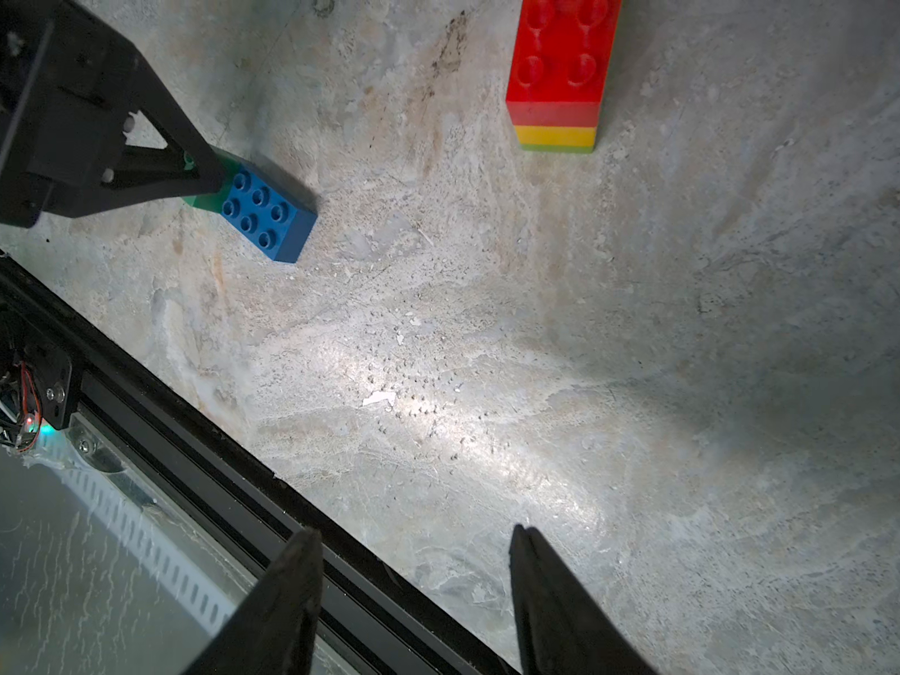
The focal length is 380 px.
If the photo is rotated 90 degrees clockwise, which ends up farther left: the blue brick at (267, 214) or the black rail at (221, 444)?
Answer: The black rail.
Suppose the image were accidentally flipped left-to-right. On which side of centre would the black rail at (221, 444) then be, right or left?
Answer: Right.
If the gripper needs to retreat from the blue brick at (267, 214), does it go left or right from the camera's viewpoint?
Answer: Right.
Coming at the black rail at (221, 444) from the side opposite the gripper: is that from the right or left in the image?
Answer: Left.
Would packing the blue brick at (267, 214) away shrink the tally of items left of the gripper in the camera's view?
Answer: Yes.
